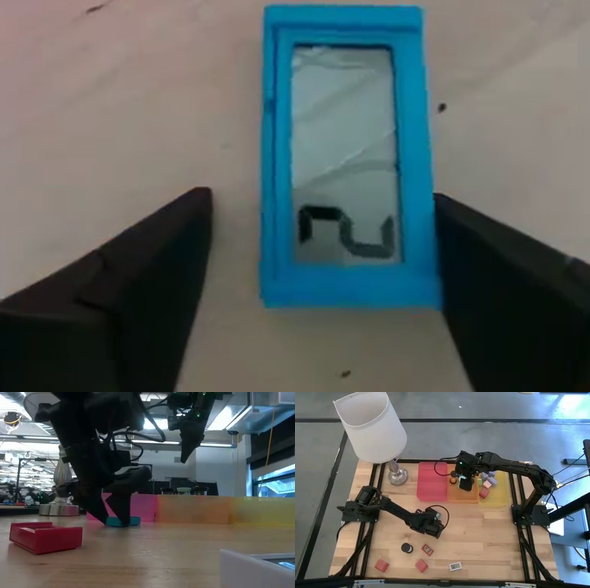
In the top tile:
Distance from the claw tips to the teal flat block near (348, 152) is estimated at 0.021 m.
